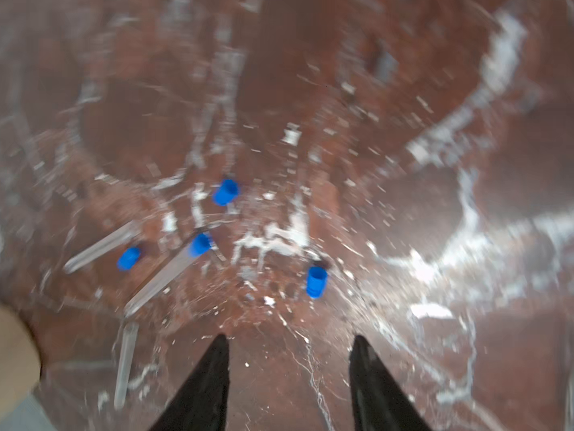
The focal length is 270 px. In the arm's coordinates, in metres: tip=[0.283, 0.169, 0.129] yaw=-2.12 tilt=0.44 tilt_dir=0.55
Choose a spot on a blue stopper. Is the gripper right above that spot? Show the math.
Blue stopper: pixel (315, 276)
Spot straight below the gripper: (352, 219)
Offset right in the picture ≈ -0.025 m
Offset up in the picture ≈ -0.048 m
Picture right, in the arm's axes = (cos(yaw), sin(yaw)) = (cos(-2.12), sin(-2.12)) = (-0.522, -0.853)
Picture up, in the arm's axes = (-sin(yaw), cos(yaw)) = (0.853, -0.522)
Move = offset right × picture right + offset up × picture up = -0.025 × (-0.522, -0.853) + (-0.048) × (0.853, -0.522) = (-0.028, 0.046) m
Target = tip + move = (0.283, 0.169) + (-0.028, 0.046) = (0.255, 0.215) m
Length of the move = √((-0.028)² + 0.046²) = 0.054 m
Lined up (within 0.02 m)? 0.054 ≥ 0.02, so no
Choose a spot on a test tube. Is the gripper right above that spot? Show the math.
Test tube: pixel (198, 247)
Spot straight below the gripper: (352, 219)
Offset right in the picture ≈ -0.136 m
Offset up in the picture ≈ -0.040 m
Picture right, in the arm's axes = (cos(yaw), sin(yaw)) = (cos(-2.12), sin(-2.12)) = (-0.522, -0.853)
Picture up, in the arm's axes = (-sin(yaw), cos(yaw)) = (0.853, -0.522)
Move = offset right × picture right + offset up × picture up = -0.136 × (-0.522, -0.853) + (-0.040) × (0.853, -0.522) = (0.037, 0.137) m
Target = tip + move = (0.283, 0.169) + (0.037, 0.137) = (0.320, 0.306) m
Length of the move = √(0.037² + 0.137²) = 0.142 m
Lined up (within 0.02 m)? 0.142 ≥ 0.02, so no
